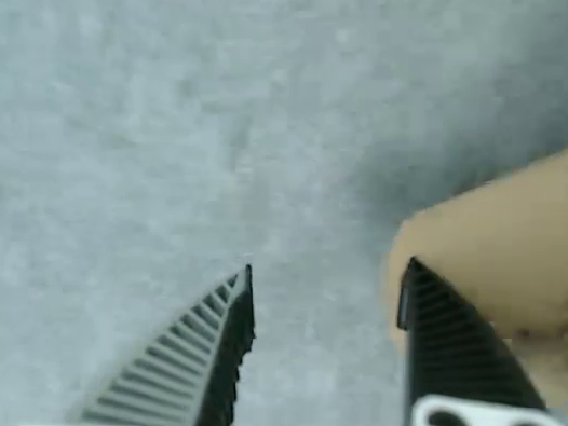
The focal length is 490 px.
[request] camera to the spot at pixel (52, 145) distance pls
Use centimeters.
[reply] 17cm
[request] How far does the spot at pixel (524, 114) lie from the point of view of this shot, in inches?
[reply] 6in
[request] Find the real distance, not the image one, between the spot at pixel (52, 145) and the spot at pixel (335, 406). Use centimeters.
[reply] 13cm
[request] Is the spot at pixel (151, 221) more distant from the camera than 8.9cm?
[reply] yes
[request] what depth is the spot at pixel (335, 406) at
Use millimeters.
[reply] 167mm
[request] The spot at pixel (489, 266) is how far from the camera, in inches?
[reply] 4in
